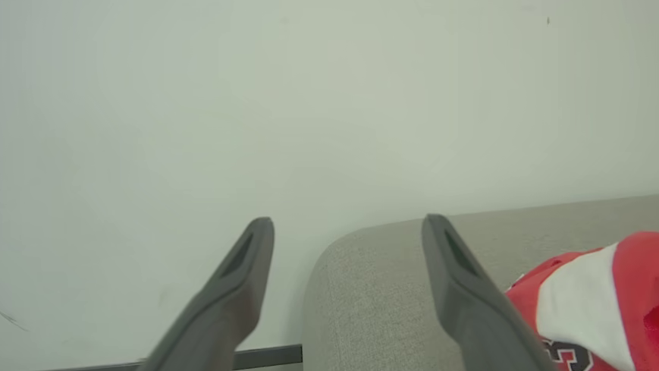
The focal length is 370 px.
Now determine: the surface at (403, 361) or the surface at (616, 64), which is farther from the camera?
The surface at (616, 64) is further away.

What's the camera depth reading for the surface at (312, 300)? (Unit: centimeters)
42.6 cm from the camera.

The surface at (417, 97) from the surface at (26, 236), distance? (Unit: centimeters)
Around 57.6 cm.

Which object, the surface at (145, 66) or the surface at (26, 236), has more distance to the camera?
It's the surface at (26, 236).

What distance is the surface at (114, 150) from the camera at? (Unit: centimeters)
48.1 cm.

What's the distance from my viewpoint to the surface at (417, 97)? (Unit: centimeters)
Estimated at 48.0 cm.

